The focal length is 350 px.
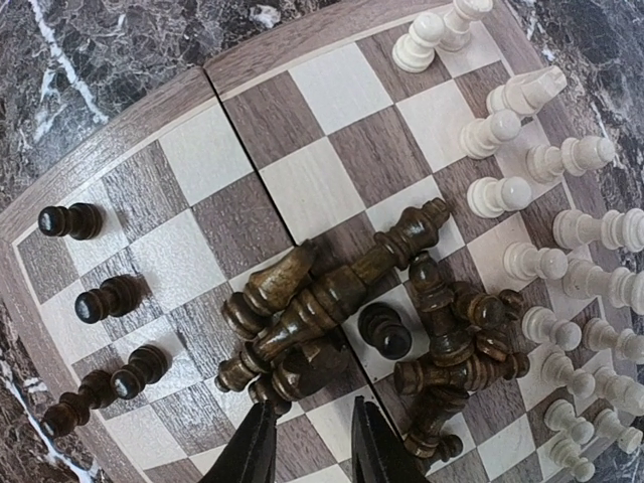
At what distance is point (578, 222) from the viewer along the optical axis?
0.372 feet

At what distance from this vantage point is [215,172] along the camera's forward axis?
122mm

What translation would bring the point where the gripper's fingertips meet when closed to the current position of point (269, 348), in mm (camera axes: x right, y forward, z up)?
(-15, 17, 17)

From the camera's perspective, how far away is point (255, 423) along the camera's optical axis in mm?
79

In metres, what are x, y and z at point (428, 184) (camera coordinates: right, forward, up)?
(0.044, 0.124, 0.022)

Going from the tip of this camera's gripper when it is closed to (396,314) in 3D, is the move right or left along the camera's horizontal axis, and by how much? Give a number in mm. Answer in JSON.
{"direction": "right", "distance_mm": 29}

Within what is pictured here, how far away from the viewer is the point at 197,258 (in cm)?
12.3

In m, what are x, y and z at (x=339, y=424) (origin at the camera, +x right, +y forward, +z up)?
(0.011, 0.128, -0.074)

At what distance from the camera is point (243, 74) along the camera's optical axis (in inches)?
4.73

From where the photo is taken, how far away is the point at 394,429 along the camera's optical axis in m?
0.13

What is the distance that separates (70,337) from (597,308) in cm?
25.1

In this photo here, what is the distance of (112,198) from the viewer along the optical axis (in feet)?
0.40

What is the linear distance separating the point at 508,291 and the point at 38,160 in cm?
23.6

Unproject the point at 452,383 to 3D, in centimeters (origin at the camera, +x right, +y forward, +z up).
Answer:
(5.2, 11.4, -5.2)

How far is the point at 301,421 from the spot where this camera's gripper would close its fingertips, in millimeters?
40

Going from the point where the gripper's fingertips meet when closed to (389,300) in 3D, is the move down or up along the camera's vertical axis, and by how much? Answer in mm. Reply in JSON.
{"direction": "up", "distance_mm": 30}

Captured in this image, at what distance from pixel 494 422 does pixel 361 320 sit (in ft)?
0.29

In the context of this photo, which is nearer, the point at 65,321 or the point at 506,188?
the point at 506,188

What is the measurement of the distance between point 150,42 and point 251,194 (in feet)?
0.35

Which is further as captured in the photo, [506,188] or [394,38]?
[394,38]

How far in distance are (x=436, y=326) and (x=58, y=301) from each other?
0.16 metres

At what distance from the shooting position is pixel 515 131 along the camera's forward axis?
0.321 feet

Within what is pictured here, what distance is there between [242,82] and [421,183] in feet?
0.26

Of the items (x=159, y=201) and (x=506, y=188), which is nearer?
(x=506, y=188)

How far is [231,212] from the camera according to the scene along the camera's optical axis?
123 millimetres
